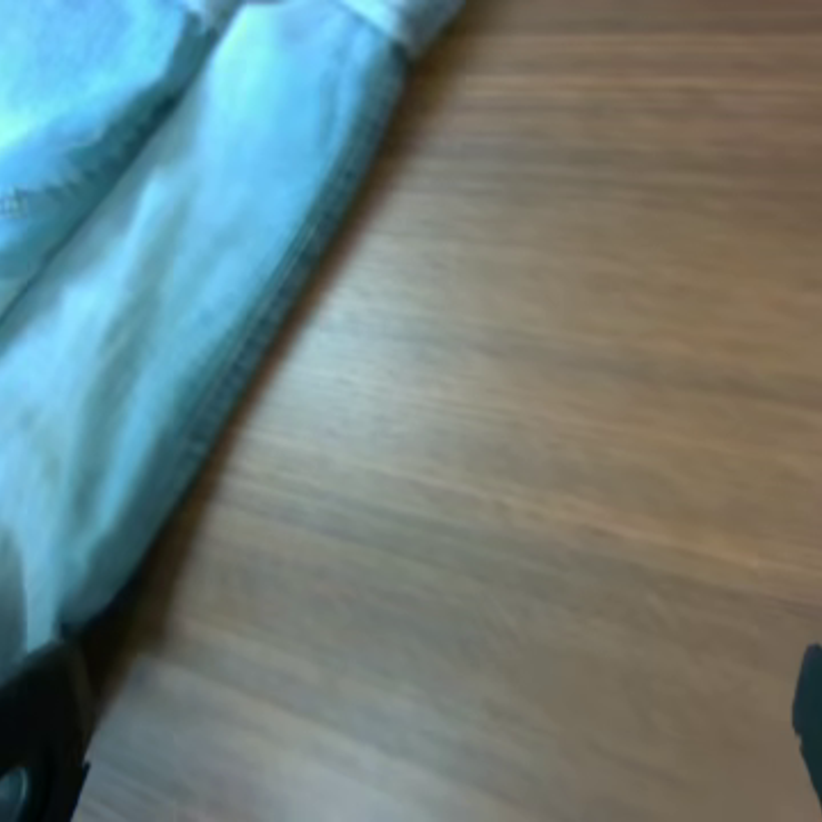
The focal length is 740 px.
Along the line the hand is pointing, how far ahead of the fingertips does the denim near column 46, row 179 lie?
22.2 centimeters
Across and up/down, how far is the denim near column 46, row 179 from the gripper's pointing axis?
16.0 centimeters to the left and 3.4 centimeters up
